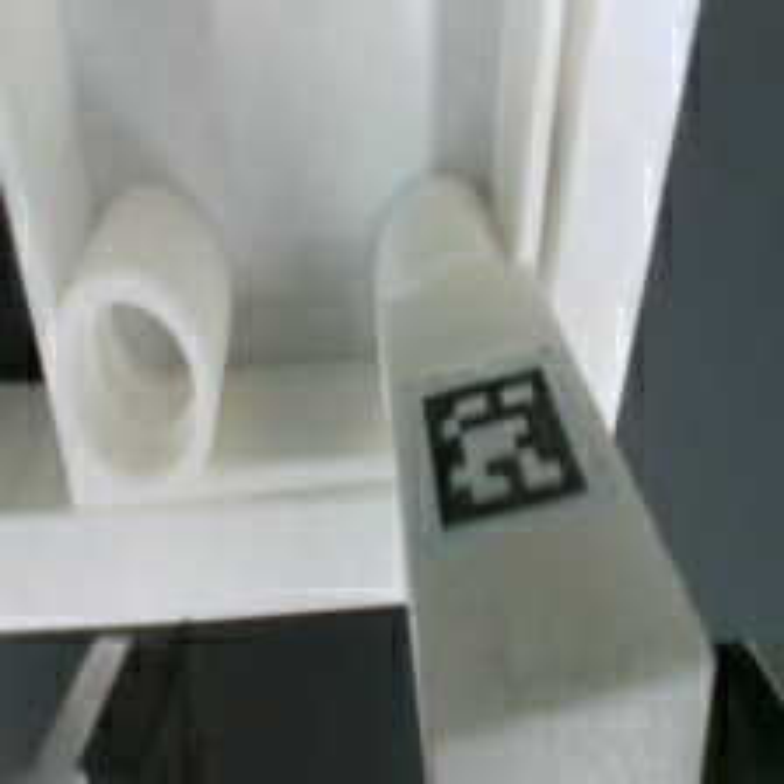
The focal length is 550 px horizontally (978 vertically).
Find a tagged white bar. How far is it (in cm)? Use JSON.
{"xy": [509, 456], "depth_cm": 8.1}
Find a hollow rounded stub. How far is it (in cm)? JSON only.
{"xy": [141, 351], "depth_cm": 13.5}
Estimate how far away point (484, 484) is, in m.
0.08
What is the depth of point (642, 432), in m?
0.17
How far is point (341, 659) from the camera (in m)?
0.18
